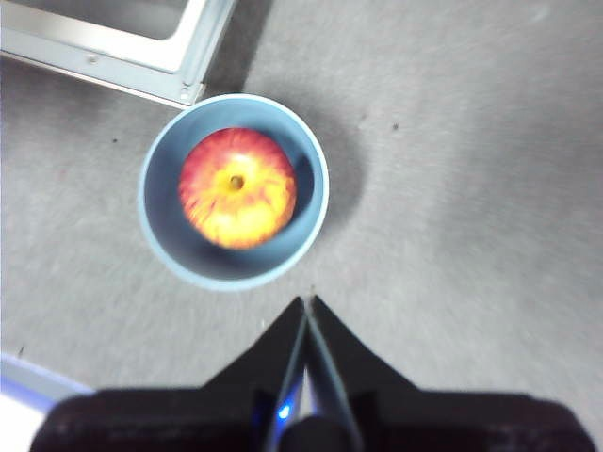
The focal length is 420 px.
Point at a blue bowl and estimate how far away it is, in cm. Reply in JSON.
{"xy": [208, 266], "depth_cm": 28.1}
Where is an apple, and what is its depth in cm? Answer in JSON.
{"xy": [237, 188], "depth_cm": 25.8}
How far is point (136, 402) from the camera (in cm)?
5.5
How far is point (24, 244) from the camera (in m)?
0.343
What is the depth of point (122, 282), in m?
0.328
